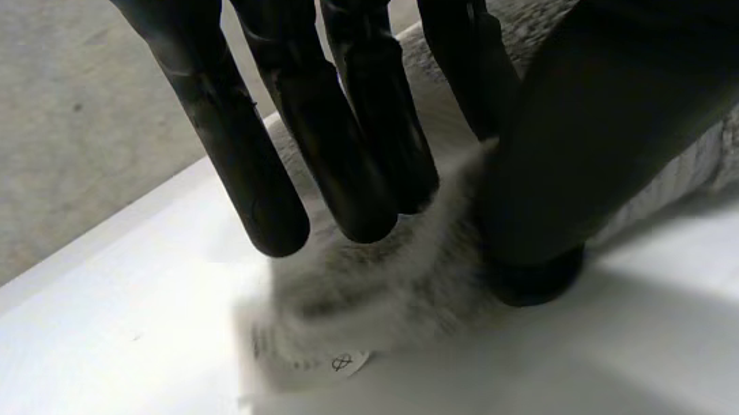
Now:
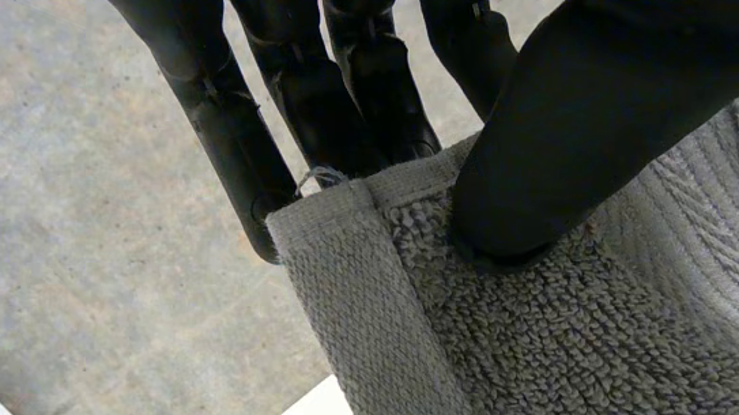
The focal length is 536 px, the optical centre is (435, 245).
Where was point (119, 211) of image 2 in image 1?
out of view
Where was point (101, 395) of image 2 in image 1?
out of view
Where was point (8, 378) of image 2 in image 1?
out of view
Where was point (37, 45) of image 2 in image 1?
out of view
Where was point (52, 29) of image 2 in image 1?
out of view
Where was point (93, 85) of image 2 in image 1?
out of view
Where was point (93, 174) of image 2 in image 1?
out of view
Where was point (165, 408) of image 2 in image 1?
out of view
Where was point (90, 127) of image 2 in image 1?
out of view
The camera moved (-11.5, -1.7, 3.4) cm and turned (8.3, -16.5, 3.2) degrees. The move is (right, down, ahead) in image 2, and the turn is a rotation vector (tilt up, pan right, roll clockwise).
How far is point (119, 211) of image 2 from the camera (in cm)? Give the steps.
Same point in image 1: out of view, so can't triangulate
Estimated depth ≈ 49.7 cm
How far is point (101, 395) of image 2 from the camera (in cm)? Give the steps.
Same point in image 1: out of view, so can't triangulate
Estimated depth ≈ 50.1 cm
